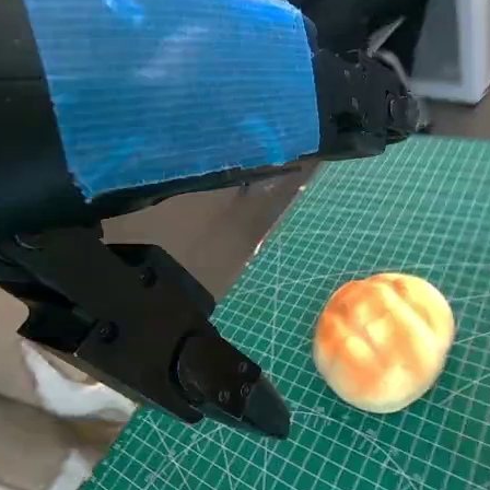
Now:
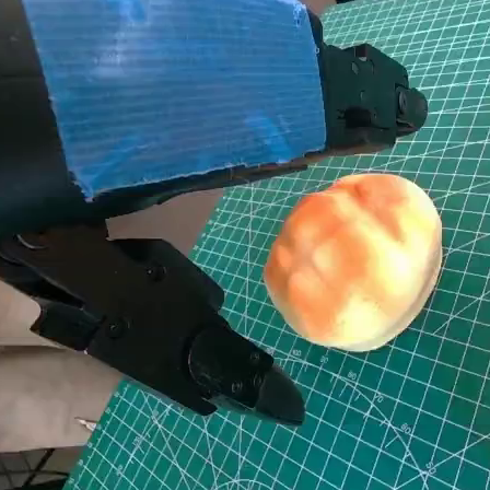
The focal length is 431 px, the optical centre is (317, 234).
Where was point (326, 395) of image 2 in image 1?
[347, 447]
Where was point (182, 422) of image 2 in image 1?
[202, 462]
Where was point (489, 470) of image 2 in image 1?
out of view
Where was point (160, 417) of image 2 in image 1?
[178, 456]
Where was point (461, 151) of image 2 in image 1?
[460, 268]
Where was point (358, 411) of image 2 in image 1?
[376, 462]
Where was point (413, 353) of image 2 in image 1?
[424, 419]
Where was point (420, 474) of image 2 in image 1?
out of view
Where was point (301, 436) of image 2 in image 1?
[324, 481]
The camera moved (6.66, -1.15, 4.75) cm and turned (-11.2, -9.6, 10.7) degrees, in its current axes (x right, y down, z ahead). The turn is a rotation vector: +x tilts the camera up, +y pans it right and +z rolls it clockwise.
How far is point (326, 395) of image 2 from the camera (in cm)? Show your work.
In image 1: (347, 447)
Lens distortion: small
Corrected for the turn = (347, 447) rotated by (11.2, 9.6, -10.7) degrees = (446, 340)
Shift in x = 446 - 326 = 120 px
Pixels from centre = 446 - 317 = 129 px
Depth = (focal length * move right - pixels from centre * move ahead) / shift = (431 * 6.66 - 129 * 4.75) / 120 = (2870.46 - 612.75) / 120 = 2257.71 / 120 = 18.8 cm
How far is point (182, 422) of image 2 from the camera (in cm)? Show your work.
In image 1: (202, 462)
Lens distortion: small
Corrected for the turn = (202, 462) rotated by (11.2, 9.6, -10.7) degrees = (315, 369)
Shift in x = 315 - 182 = 133 px
Pixels from centre = 315 - 317 = -2 px
Depth = (focal length * move right - pixels from centre * move ahead) / shift = (431 * 6.66 - (-2) * 4.75) / 133 = (2870.46 - (-9.5)) / 133 = 2879.96 / 133 = 21.7 cm
